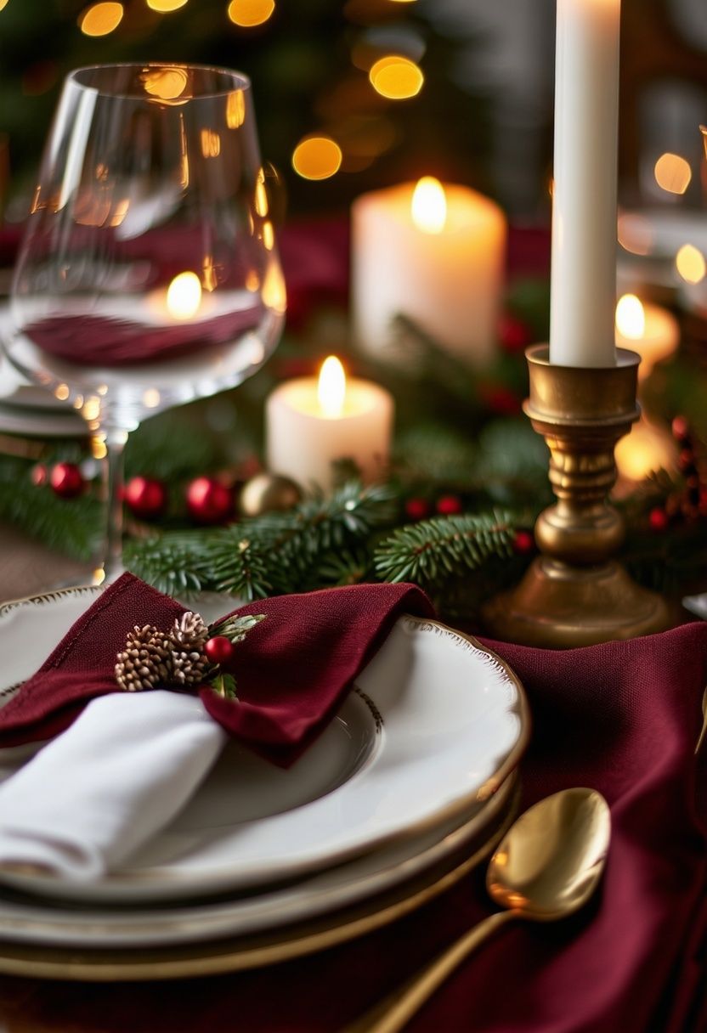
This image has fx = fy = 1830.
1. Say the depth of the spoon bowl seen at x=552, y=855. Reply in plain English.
55.6 cm.
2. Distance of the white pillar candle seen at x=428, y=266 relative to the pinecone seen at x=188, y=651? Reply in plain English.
approx 44.0 cm
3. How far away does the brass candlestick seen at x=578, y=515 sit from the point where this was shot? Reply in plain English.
Roughly 69.5 cm from the viewpoint.
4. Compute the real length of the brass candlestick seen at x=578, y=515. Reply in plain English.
Around 10.4 cm, longest side.
